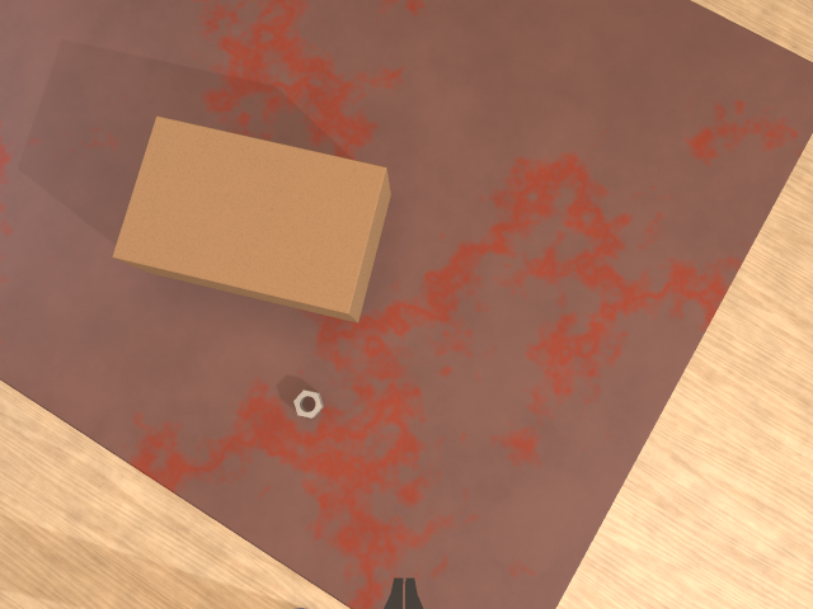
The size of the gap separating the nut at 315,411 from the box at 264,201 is 0.060 metres.
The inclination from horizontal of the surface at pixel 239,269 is 0°.
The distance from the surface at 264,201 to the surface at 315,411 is 0.161 metres.
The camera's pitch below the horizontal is 82°.
